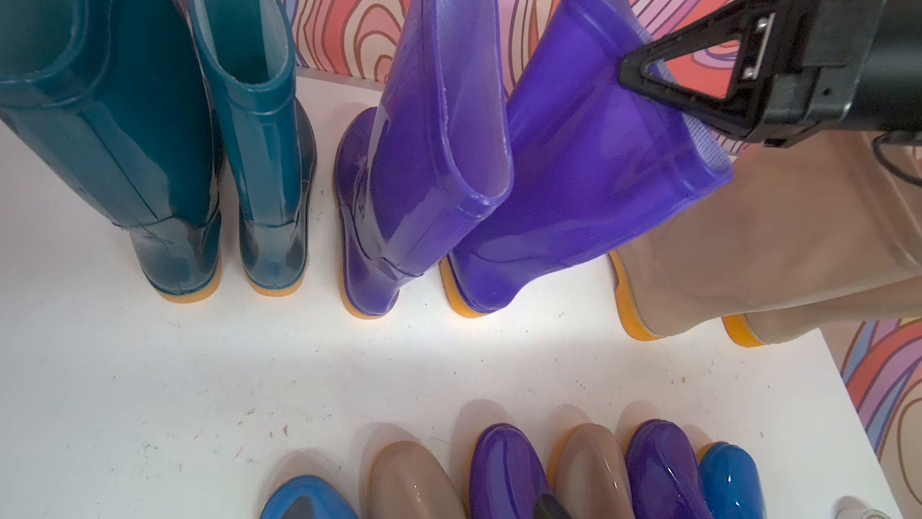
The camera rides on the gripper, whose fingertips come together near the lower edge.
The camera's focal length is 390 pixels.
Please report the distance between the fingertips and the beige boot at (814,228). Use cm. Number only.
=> 39.2
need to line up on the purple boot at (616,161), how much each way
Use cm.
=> 13.2 right / 4.5 up
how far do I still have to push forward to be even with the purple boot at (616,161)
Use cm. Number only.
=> 21.3
